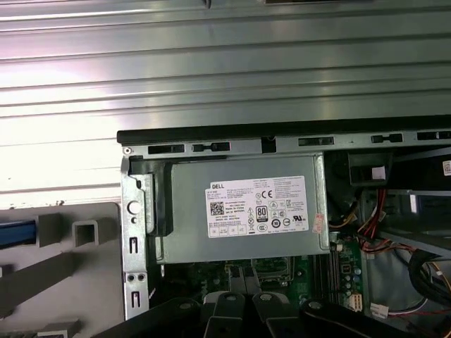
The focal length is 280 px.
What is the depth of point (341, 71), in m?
0.384
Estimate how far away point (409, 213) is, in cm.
36.2
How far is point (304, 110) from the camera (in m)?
0.380
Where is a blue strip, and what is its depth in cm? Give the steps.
Location: (15, 231)
Endpoints: (16, 222), (19, 245)
Size in pixels = sqrt((19 - 16)^2 + (245 - 222)^2) = 23 px
True size ≈ 2.5 cm
Depth = focal length * true size / size in pixels = 280 * 2.5 / 23 = 30.4 cm
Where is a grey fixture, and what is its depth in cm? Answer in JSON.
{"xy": [78, 253], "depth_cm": 36.0}
